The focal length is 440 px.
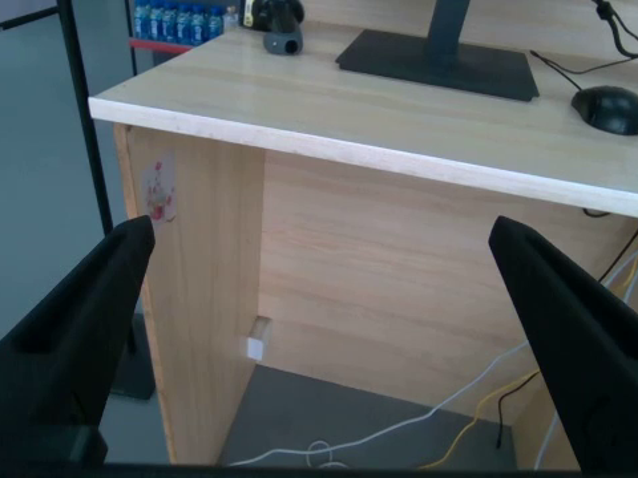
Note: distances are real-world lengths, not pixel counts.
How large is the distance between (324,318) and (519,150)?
0.71 m

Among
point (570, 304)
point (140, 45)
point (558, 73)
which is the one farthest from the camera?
point (140, 45)

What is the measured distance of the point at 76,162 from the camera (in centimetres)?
192.3

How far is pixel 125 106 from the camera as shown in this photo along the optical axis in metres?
0.36

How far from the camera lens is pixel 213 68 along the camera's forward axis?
0.45 metres

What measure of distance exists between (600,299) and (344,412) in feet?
3.44

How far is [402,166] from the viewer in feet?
1.10

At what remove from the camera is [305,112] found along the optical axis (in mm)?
374

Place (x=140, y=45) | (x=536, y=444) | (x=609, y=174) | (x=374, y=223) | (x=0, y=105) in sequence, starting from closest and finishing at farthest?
(x=609, y=174)
(x=374, y=223)
(x=536, y=444)
(x=140, y=45)
(x=0, y=105)

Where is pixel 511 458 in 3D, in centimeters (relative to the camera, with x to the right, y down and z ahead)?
(44.0, 51.1, 102.5)

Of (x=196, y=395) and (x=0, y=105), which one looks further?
(x=0, y=105)

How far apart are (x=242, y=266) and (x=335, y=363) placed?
411 millimetres

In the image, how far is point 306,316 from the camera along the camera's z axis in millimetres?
1020

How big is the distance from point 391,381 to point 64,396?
1083 millimetres

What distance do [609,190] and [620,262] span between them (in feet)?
1.87

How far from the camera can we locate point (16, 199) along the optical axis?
1.73 meters

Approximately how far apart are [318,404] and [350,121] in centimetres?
87.1

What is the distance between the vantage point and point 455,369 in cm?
102.3

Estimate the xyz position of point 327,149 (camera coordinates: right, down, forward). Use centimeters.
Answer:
(0.5, -6.9, 34.0)

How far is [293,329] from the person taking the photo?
105.0 cm

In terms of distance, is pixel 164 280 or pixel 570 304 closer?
pixel 570 304

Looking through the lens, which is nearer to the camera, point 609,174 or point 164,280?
point 609,174

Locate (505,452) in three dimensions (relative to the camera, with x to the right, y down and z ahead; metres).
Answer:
(0.432, 0.500, 1.035)
